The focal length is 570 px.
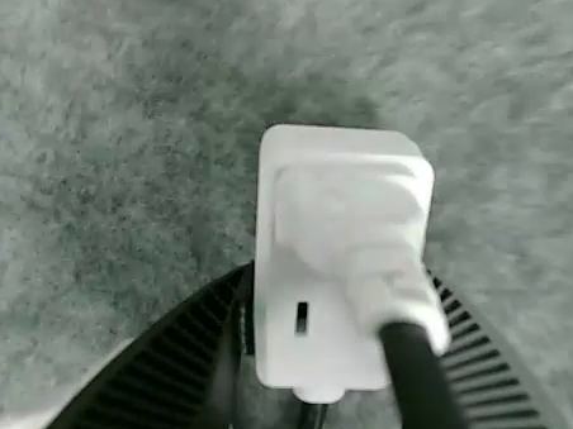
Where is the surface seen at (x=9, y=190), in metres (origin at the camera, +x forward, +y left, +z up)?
(0.160, 0.076, 0.007)

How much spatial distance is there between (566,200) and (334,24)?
62 mm

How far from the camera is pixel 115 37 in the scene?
5.88 inches

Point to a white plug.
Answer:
[361,241]

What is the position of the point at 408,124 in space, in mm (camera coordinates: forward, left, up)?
(123, -27, 20)

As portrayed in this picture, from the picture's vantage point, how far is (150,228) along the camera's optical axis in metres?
0.14

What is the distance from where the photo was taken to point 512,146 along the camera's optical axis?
115 millimetres

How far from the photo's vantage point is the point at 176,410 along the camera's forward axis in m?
0.09

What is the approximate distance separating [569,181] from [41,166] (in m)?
0.13

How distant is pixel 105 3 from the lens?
15.0 cm

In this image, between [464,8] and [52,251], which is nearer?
[464,8]

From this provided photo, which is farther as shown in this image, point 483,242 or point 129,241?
point 129,241

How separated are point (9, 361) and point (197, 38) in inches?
3.95

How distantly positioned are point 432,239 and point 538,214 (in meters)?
0.02

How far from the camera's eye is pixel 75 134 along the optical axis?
153 millimetres

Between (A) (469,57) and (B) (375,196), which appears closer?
(B) (375,196)

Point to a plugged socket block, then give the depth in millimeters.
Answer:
(336, 213), 99 millimeters

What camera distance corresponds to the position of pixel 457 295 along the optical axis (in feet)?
0.35

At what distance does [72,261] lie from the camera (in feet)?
0.50
